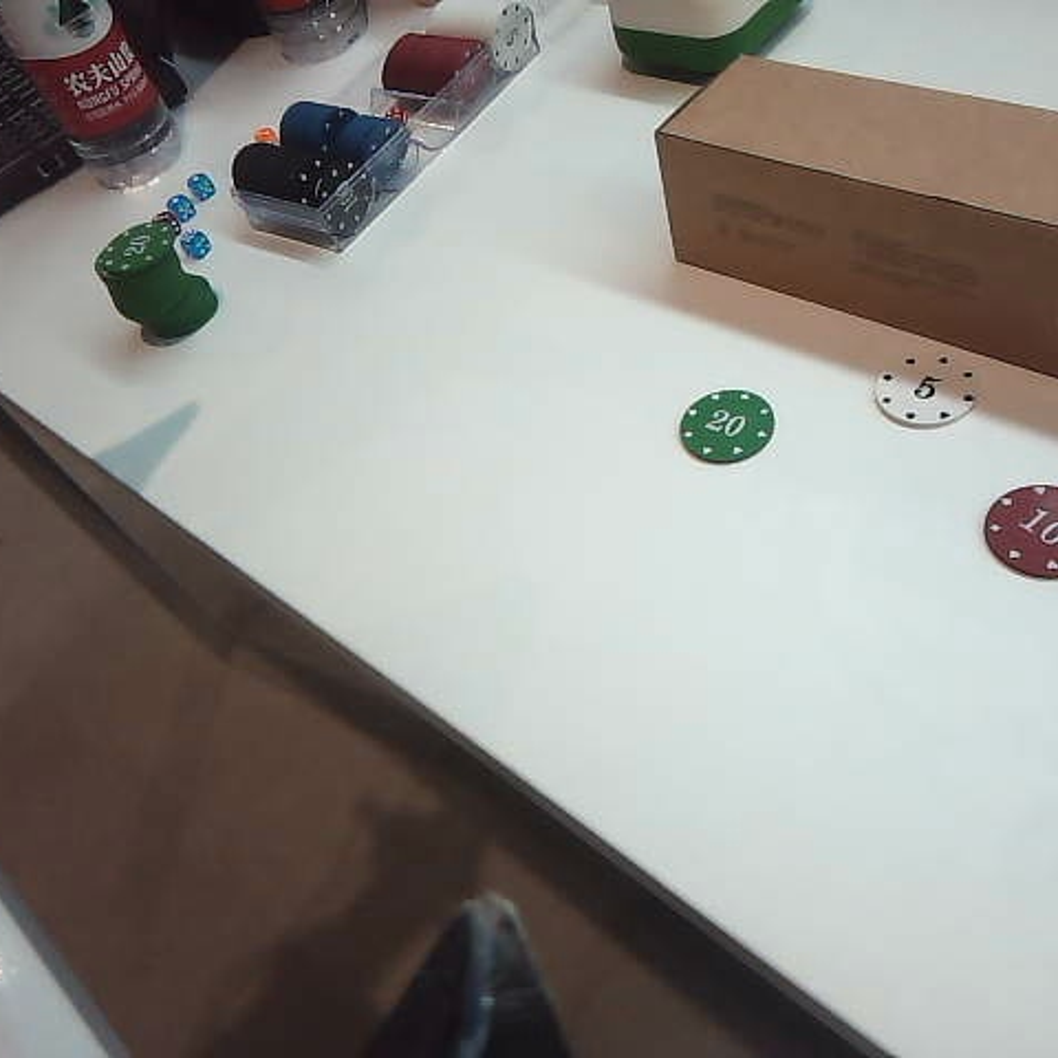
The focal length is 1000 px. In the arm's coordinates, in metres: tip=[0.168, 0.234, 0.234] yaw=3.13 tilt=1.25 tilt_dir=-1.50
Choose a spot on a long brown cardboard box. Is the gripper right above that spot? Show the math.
Long brown cardboard box: pixel (964, 197)
Going straight down, the gripper lands: below the image
Offset right in the image ≈ 0.112 m
Offset up in the image ≈ 0.294 m
Image right, in the arm's axes = (cos(yaw), sin(yaw)) = (cos(3.13), sin(3.13)) = (-1.000, 0.012)
Image up, in the arm's axes = (-sin(yaw), cos(yaw)) = (-0.012, -1.000)
Move = offset right × image right + offset up × image up = 0.112 × (-1.000, 0.012) + 0.294 × (-0.012, -1.000) = (-0.116, -0.293) m
New position = tip + move = (0.168, 0.234) + (-0.116, -0.293) = (0.052, -0.059) m
Distance to move = √((-0.116)² + (-0.293)²) = 0.315 m
Lined up (within 0.02 m)? 0.315 ≥ 0.02, so no
